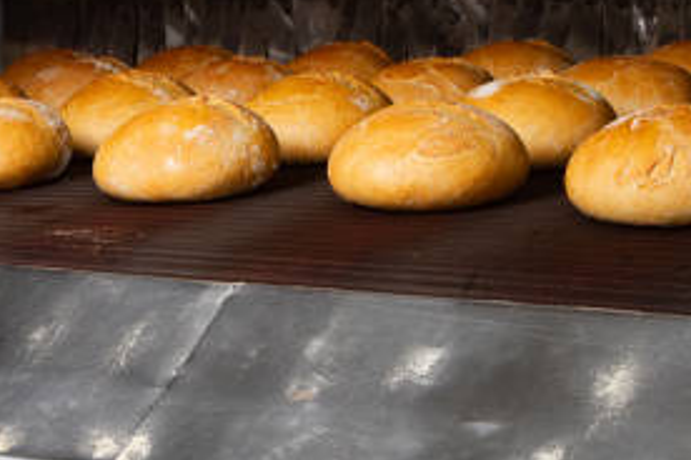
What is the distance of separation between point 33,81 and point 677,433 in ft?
6.72

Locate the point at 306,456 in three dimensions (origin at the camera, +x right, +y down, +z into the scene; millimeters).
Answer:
(-45, 264, 1443)

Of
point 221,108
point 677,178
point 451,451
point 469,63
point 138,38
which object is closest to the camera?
point 451,451

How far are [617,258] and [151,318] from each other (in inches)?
25.5

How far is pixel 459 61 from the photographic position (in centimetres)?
282

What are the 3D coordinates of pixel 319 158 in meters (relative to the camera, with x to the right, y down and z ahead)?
(-0.05, -0.14, 2.45)

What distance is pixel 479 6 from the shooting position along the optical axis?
3261 mm

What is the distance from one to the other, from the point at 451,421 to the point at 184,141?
871 millimetres

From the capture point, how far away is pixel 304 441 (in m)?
1.47

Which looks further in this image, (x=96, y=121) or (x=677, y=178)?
(x=96, y=121)

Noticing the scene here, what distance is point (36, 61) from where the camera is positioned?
3.14m

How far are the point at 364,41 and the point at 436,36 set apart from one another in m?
0.19

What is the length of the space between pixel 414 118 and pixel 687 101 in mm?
727

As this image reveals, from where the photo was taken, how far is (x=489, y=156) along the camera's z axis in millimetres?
2048

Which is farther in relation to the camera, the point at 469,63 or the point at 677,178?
the point at 469,63

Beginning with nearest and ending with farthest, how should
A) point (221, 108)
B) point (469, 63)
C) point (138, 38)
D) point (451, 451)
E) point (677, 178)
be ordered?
point (451, 451), point (677, 178), point (221, 108), point (469, 63), point (138, 38)

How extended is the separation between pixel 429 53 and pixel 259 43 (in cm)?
49

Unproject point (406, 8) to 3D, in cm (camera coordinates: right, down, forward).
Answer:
(16, -58, 333)

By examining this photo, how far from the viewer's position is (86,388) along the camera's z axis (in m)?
1.60

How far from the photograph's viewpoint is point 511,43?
118 inches

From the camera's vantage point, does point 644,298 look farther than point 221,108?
No

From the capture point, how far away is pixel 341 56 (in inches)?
118

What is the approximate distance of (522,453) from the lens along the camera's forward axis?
1400mm
